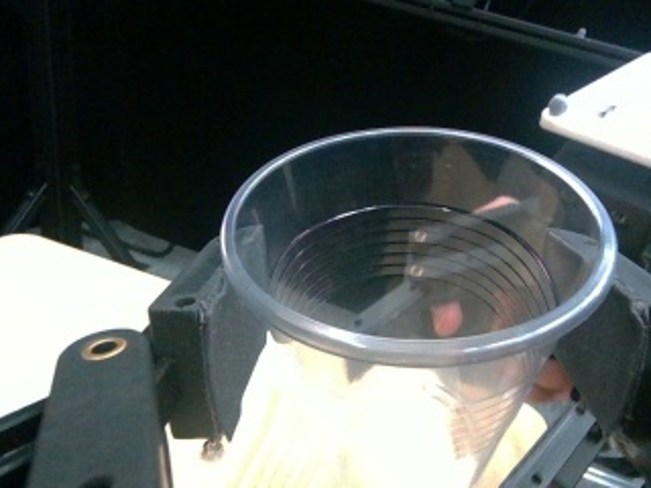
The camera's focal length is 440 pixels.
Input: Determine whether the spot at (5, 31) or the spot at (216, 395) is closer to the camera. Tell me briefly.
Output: Going with the spot at (216, 395).
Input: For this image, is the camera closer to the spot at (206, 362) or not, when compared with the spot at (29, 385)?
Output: Yes.
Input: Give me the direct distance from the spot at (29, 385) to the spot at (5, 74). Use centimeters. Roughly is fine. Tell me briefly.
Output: Just about 119 centimeters.
